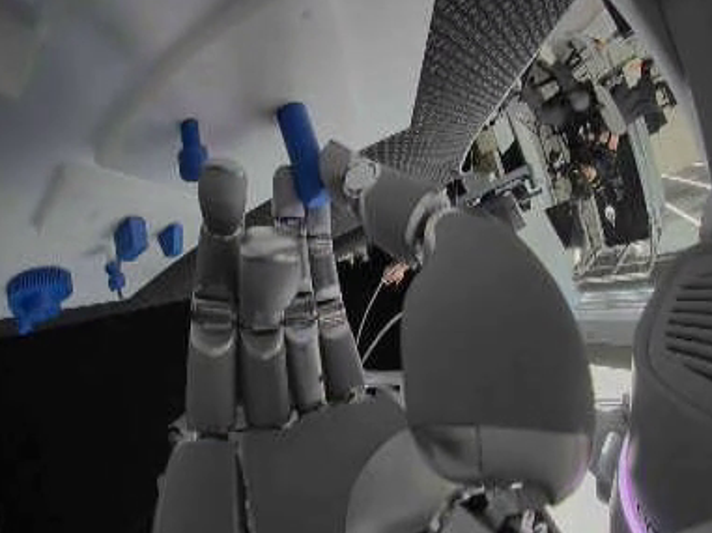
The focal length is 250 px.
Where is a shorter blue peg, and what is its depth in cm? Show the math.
Pixel: (189, 146)
Opposite edges: (193, 118), (193, 182)
Span in pixels = 182 - 118 = 64 px
Actual span: about 2.3 cm
Depth = focal length * actual span / span in pixels = 250 * 2.3 / 64 = 9.0 cm
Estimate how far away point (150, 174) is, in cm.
9.8
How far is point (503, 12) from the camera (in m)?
0.115
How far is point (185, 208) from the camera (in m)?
0.148
